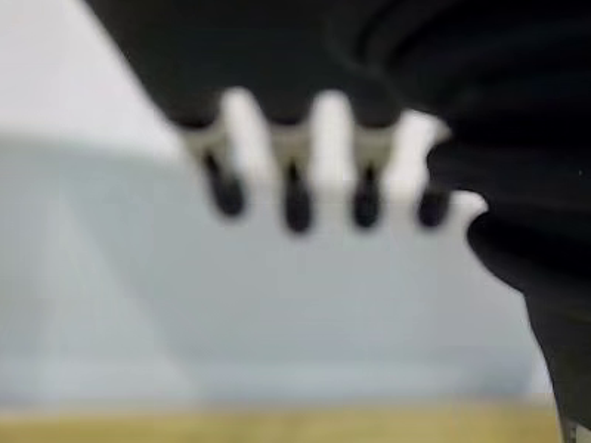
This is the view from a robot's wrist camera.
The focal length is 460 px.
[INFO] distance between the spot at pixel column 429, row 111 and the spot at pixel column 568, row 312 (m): 0.039
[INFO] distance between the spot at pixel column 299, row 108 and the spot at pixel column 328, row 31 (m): 0.034
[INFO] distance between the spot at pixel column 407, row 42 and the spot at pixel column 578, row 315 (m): 0.048
